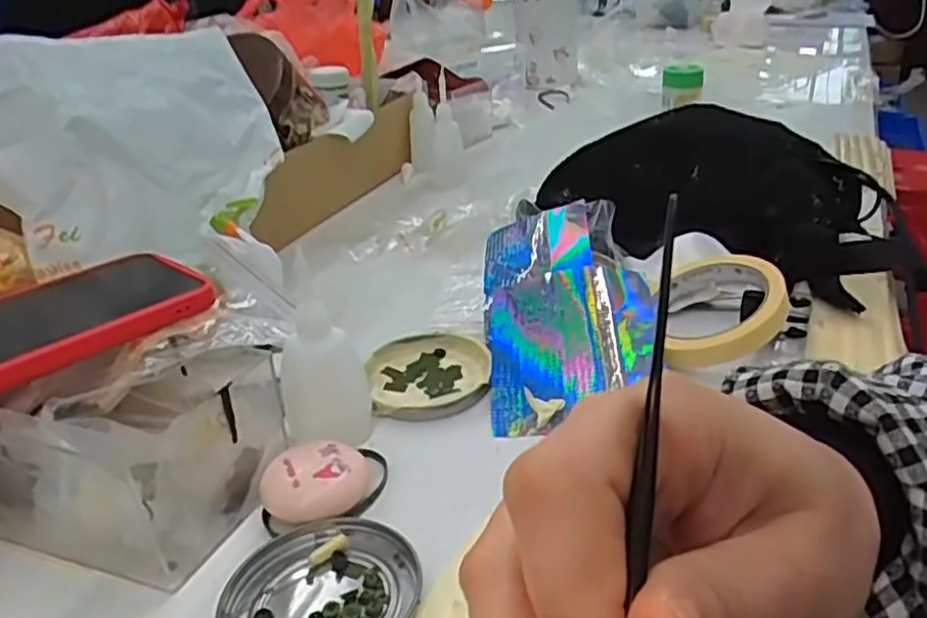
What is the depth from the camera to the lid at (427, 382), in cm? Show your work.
Edge pixels: (365, 371), (491, 371)
True size across the line of sight: about 7.7 cm
Size in the image = 491 - 365 = 126 px
Focal length: about 730 px
Distance from the camera = focal length * true size / size in the image = 730 * 7.7 / 126 = 44.6 cm
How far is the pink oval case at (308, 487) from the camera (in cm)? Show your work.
Edge pixels: (259, 481), (371, 480)
True size across the line of sight: about 5.4 cm
Size in the image = sqrt((371 - 259)^2 + (481 - 480)^2) = 112 px
Distance from the camera = focal length * true size / size in the image = 730 * 5.4 / 112 = 35.2 cm
